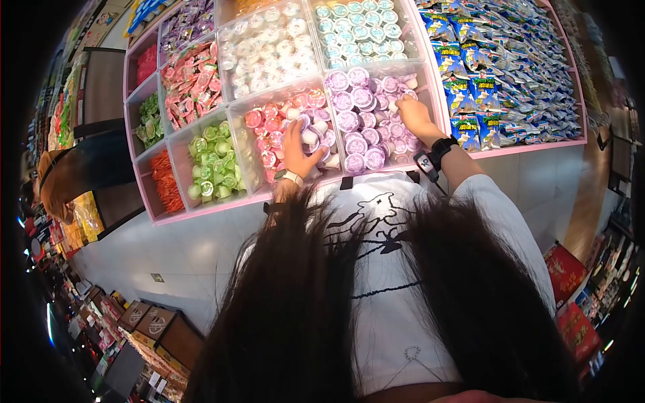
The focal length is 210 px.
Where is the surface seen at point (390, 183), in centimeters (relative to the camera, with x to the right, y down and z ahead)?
(8.6, -2.4, 31.2)

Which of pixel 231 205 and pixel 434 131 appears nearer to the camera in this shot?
pixel 434 131

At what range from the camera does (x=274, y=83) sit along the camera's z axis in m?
0.432

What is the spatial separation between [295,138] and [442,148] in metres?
0.316

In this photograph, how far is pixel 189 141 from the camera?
54.2 centimetres

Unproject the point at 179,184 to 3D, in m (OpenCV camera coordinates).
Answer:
(-0.477, -0.044, 0.499)

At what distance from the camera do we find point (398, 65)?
47.6 cm

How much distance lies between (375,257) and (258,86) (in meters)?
0.474

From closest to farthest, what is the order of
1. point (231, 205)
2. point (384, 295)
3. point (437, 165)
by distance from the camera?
point (384, 295)
point (437, 165)
point (231, 205)

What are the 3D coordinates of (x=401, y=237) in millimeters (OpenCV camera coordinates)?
(70, 40, 208)

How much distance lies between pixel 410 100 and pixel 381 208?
1.019 feet

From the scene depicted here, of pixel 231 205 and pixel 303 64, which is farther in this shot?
pixel 231 205

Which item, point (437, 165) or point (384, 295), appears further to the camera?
point (437, 165)

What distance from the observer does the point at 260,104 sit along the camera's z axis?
0.506 meters

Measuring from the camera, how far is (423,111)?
0.419 meters

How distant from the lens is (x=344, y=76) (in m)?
0.394

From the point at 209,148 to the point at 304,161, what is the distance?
358mm

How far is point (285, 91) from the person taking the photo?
1.677 ft

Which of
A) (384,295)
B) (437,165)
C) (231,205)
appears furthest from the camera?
(231,205)

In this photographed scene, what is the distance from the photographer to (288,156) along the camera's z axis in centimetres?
45.6

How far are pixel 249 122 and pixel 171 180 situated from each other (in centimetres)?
40.5

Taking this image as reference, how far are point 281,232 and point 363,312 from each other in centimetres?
11.5

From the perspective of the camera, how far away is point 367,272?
0.618 feet
